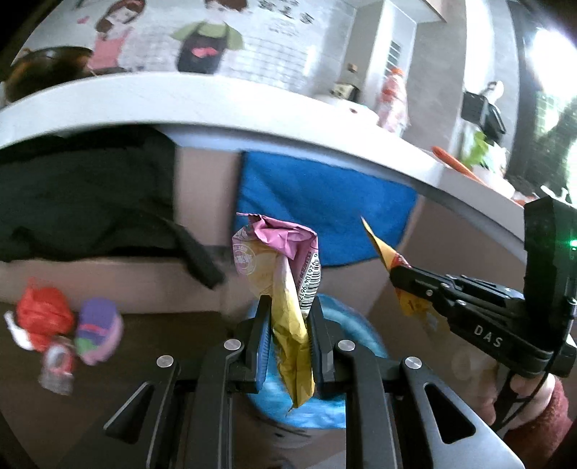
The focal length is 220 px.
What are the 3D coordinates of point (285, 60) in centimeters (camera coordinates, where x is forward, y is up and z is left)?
(61.4, 67.9, 1.5)

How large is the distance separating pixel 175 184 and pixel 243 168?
81 mm

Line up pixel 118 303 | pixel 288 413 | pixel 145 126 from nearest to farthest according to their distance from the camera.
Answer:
pixel 145 126 → pixel 288 413 → pixel 118 303

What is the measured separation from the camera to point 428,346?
1.303ft

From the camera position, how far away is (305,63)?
2.108 feet

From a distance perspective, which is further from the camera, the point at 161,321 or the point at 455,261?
the point at 455,261

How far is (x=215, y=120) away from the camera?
18.8 cm

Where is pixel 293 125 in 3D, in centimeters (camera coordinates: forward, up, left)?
(22.2, 13.1, -0.5)

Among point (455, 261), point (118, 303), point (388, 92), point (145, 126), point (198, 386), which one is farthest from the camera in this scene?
point (388, 92)

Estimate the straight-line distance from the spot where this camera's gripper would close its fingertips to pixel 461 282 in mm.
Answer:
150

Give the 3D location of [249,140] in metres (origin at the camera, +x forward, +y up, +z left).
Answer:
(0.238, 0.121, 0.047)

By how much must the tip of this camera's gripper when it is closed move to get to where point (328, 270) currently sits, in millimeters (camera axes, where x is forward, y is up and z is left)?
(276, -15, -74)

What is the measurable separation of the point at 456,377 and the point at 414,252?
0.317 meters

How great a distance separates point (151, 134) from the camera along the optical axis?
0.187m

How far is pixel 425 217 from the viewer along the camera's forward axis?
43.4 centimetres

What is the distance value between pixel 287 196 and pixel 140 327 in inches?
11.68

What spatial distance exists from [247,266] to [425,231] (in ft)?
1.509

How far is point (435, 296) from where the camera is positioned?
12.8cm

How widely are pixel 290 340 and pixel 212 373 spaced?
40mm

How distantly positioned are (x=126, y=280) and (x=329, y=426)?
343mm

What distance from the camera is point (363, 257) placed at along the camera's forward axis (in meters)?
0.415

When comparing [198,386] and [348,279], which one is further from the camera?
[348,279]

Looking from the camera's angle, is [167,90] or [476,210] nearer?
[167,90]

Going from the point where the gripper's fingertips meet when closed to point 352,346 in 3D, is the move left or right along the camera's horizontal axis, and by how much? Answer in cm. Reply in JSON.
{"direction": "right", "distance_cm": 2.3}

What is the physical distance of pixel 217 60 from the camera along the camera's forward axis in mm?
534

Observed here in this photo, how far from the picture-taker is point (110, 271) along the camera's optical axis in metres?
0.239

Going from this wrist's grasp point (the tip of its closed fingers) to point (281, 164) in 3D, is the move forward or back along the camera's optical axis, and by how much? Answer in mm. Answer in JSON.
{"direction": "forward", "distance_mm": 127}
